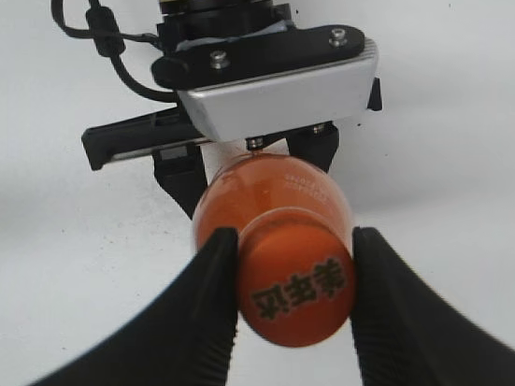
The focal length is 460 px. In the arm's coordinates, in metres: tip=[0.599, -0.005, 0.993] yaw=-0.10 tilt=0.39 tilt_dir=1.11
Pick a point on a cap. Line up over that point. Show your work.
Cap: pixel (295, 286)
Spot straight below the gripper: (296, 262)
Gap right in the image ≈ -0.003 m
Gap up in the image ≈ 0.001 m
Image right, in the arm's axes = (cos(yaw), sin(yaw)) = (cos(-0.10), sin(-0.10)) = (0.995, -0.100)
Image up, in the arm's axes = (-sin(yaw), cos(yaw)) = (0.100, 0.995)
Move = gap right * image right + gap up * image up = -0.003 * (0.995, -0.100) + 0.001 * (0.100, 0.995) = (-0.003, 0.001) m
New position = tip + move = (0.599, -0.005) + (-0.003, 0.001) = (0.596, -0.004) m
Distance to move = sqrt((-0.003)^2 + 0.001^2) = 0.003 m
Lined up before moving (within 0.02 m)? 0.003 < 0.02, so yes
